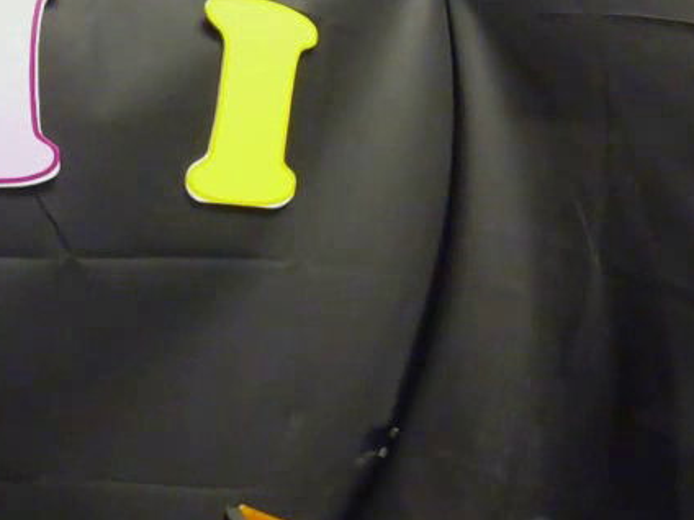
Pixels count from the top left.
Is the spot at pixel 144,414 less than 130 centimetres away from where the picture was taken? Write 1 for yes and 0 for no.
1
Is the spot at pixel 89,355 less than 100 centimetres away from where the picture was taken? Write 1 for yes and 0 for no.
1
Is the spot at pixel 252,314 less than 140 centimetres away from where the picture was taken? Write 1 for yes and 0 for no.
1
Is the spot at pixel 478,112 less than 60 centimetres away from where the picture was taken? Write 1 for yes and 0 for no.
0
